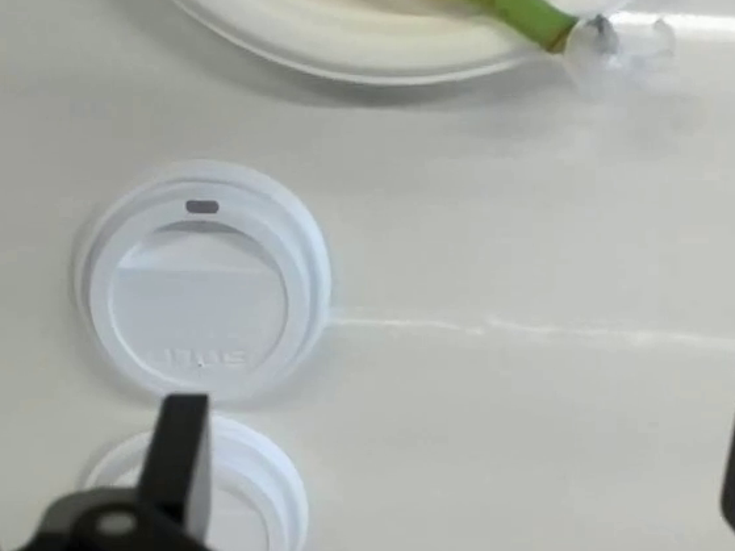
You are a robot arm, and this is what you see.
Along the camera's viewing axis, the surface at (612, 370) is 36.5 centimeters out.
Straight-line distance, the white plate at (345, 57) to the surface at (38, 403): 17.0 centimeters.
From the viewpoint of this photo, the surface at (293, 17) is 30.5 centimeters away.
Measured from the camera, the white plate at (345, 57) is 31.1 centimeters away.
Looking through the camera, the surface at (255, 175) is about 33.2 centimeters away.
Measured from the camera, the surface at (30, 230) is 33.2 centimeters away.
